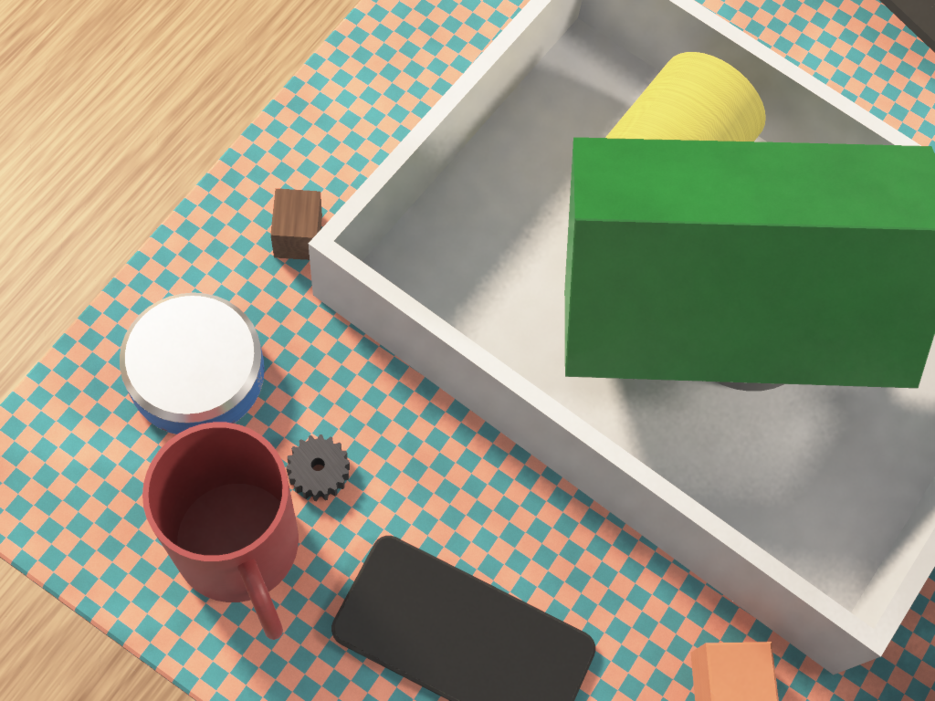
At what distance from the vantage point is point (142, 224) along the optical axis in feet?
5.122

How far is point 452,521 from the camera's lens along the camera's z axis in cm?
77.2

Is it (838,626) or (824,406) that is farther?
(824,406)

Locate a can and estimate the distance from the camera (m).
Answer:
(192, 362), 0.760 m

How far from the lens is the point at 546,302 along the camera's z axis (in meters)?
0.829

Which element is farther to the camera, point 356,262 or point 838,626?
point 356,262

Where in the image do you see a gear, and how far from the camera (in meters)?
(313, 457), 0.765 meters

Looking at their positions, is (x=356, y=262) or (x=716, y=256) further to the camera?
(x=356, y=262)

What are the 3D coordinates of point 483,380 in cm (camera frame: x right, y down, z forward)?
(0.9, 1.8, 74.3)

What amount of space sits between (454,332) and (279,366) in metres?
0.130

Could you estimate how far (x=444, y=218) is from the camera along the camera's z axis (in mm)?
846

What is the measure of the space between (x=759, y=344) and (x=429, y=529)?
22.7 cm

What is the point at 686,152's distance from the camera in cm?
70.5

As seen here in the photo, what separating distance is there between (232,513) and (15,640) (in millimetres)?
732

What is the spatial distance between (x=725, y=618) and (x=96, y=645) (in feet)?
2.760

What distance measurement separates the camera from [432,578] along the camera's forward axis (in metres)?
0.750

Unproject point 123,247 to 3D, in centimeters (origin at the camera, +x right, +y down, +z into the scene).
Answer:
(-42.3, -12.6, 154.8)

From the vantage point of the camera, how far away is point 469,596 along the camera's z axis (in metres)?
0.748

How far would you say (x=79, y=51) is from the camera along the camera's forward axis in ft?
5.403
